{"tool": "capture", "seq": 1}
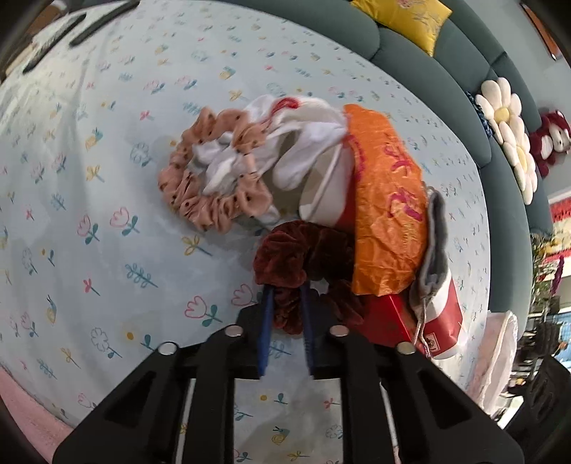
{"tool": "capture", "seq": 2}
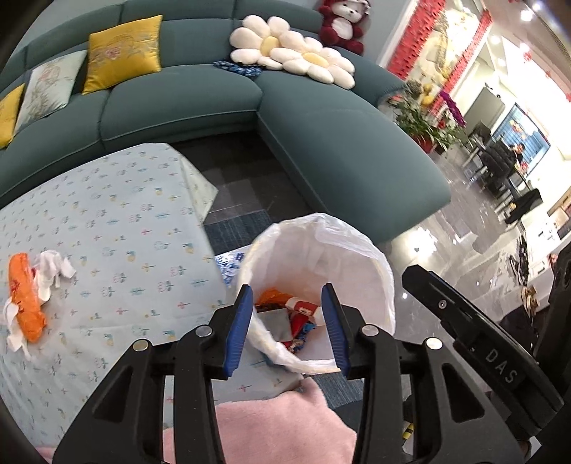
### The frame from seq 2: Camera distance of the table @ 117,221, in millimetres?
297

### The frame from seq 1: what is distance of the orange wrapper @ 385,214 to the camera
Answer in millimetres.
114

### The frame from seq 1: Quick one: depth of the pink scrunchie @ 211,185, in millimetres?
114

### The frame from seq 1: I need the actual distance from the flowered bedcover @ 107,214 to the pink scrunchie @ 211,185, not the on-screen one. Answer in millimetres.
82

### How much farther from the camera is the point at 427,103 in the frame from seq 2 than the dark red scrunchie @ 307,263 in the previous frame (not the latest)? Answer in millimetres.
1697

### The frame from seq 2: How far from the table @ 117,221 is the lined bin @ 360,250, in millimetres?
423

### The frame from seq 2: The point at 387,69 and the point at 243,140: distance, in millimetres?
1307

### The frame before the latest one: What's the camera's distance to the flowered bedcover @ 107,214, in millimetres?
113

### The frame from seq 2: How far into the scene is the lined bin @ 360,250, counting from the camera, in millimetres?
356

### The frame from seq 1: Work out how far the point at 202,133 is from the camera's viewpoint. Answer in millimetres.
115

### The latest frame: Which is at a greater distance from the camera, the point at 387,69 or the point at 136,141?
point at 387,69

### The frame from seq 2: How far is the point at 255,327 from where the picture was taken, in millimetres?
247

